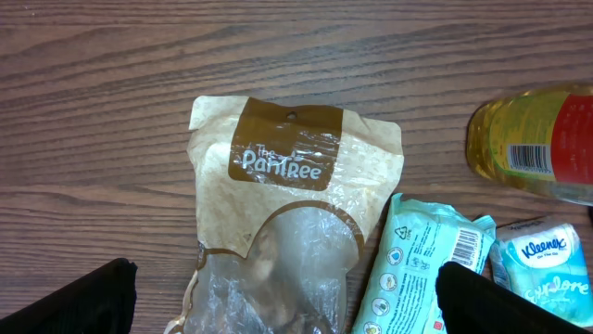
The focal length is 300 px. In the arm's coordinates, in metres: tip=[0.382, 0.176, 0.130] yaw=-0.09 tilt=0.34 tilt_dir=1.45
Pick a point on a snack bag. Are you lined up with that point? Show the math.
Snack bag: pixel (296, 185)
Spot straight below the gripper: (292, 202)
Gap right in the image ≈ 0.003 m
Gap up in the image ≈ 0.012 m
Image right, in the arm's axes = (cos(yaw), sin(yaw)) = (cos(-0.09), sin(-0.09)) = (0.996, -0.090)
Image up, in the arm's axes = (-sin(yaw), cos(yaw)) = (0.090, 0.996)
Move = gap right × image right + gap up × image up = 0.003 × (0.996, -0.090) + 0.012 × (0.090, 0.996) = (0.004, 0.012) m
Goal = tip + move = (0.382, 0.176) + (0.004, 0.012) = (0.386, 0.188) m
Length of the move = √(0.004² + 0.012²) = 0.013 m
Lined up (within 0.02 m)? 0.013 < 0.02, so yes
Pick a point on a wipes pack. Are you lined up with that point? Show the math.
Wipes pack: pixel (422, 261)
Spot straight below the gripper: (292, 202)
Gap right in the image ≈ 0.092 m
Gap up in the image ≈ -0.042 m
Image right, in the arm's axes = (cos(yaw), sin(yaw)) = (cos(-0.09), sin(-0.09)) = (0.996, -0.090)
Image up, in the arm's axes = (-sin(yaw), cos(yaw)) = (0.090, 0.996)
Move = gap right × image right + gap up × image up = 0.092 × (0.996, -0.090) + (-0.042) × (0.090, 0.996) = (0.088, -0.050) m
Goal = tip + move = (0.382, 0.176) + (0.088, -0.050) = (0.470, 0.126) m
Length of the move = √(0.088² + (-0.050)²) = 0.101 m
Lined up (within 0.02 m)? 0.101 ≥ 0.02, so no
